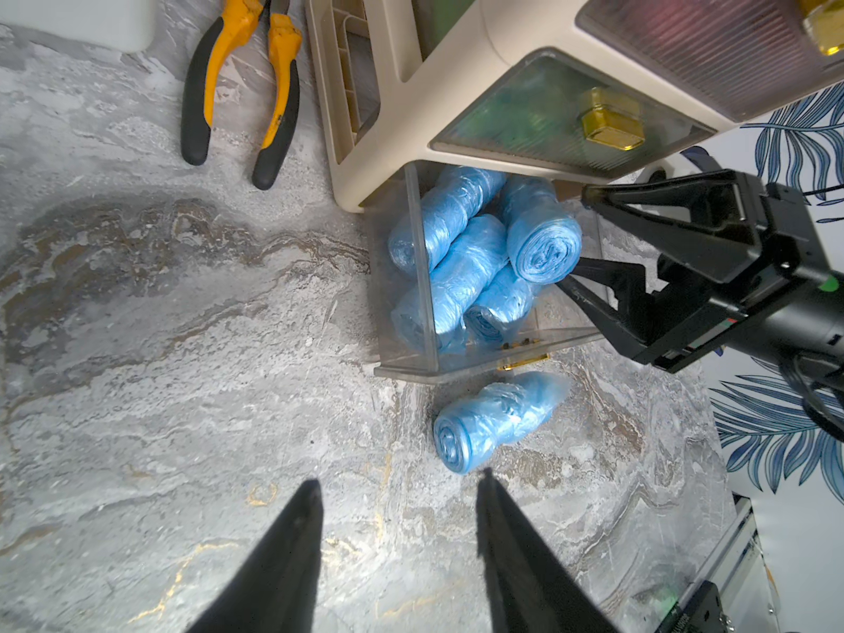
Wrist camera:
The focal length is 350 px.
Operator: Estimate the distance from the fingertips to the blue trash-bag roll seen at <486, 420>. [m] Roughly is fine. Digits only.
Robot: 0.15
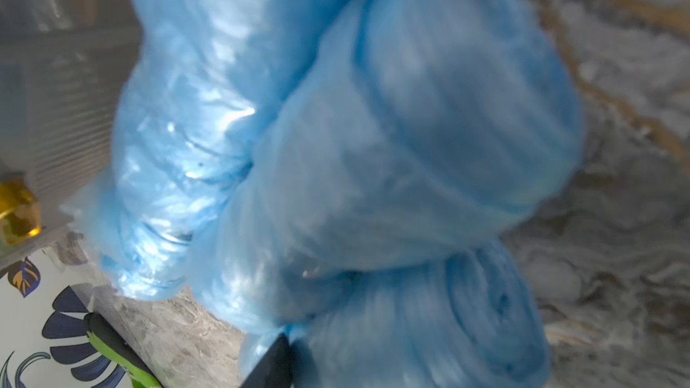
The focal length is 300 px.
Operator: Estimate the distance from the fingertips to the blue trash-bag roll seen at <455, 373>. [m] Roughly is fine. Digits only.
Robot: 0.04
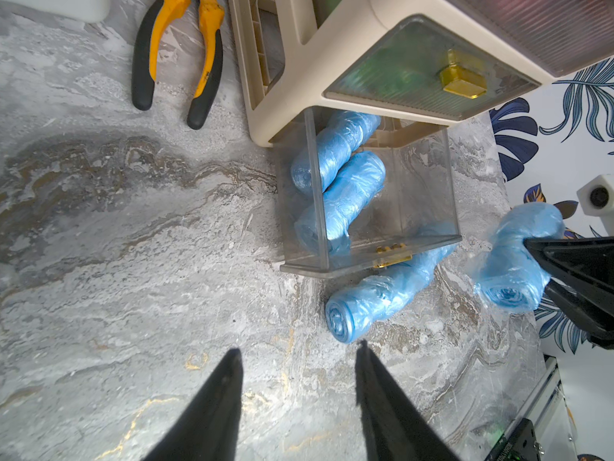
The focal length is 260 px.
Operator: Estimate the distance from the fingertips to the blue trash-bag roll seen at <509, 276>. [m] Roughly is fine. Digits only.
Robot: 0.22
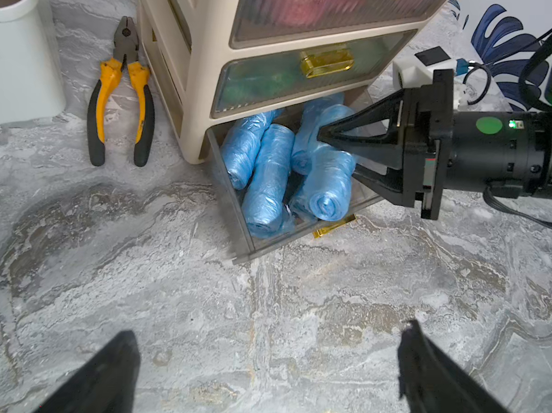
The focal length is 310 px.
Operator: Estimate the distance from the fingertips to the bottom drawer seen at <248, 247>. [m] Roughly is fine. Digits only.
Robot: 0.16
